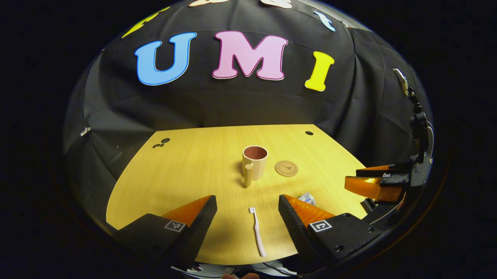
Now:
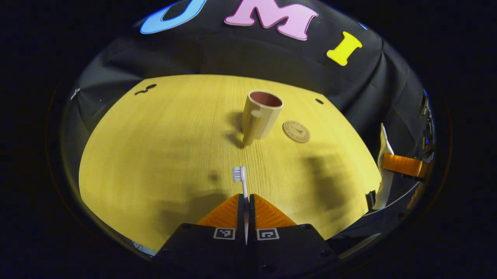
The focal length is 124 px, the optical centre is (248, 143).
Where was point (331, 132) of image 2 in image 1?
[320, 160]
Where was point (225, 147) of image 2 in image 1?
[233, 189]
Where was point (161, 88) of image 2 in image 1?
[175, 143]
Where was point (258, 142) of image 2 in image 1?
[256, 182]
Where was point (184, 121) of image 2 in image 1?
[201, 172]
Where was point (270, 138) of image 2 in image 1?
[265, 178]
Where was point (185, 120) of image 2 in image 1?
[202, 171]
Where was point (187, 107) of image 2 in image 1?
[201, 160]
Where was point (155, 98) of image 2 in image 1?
[173, 153]
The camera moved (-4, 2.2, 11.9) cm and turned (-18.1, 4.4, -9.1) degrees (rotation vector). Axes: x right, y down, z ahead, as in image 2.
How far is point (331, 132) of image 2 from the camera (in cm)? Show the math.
Same point in image 1: (320, 160)
Lens distortion: too large to triangulate
Estimated depth ≈ 39.0 cm
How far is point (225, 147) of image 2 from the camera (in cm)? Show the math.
Same point in image 1: (233, 189)
Lens distortion: too large to triangulate
Estimated depth ≈ 25.5 cm
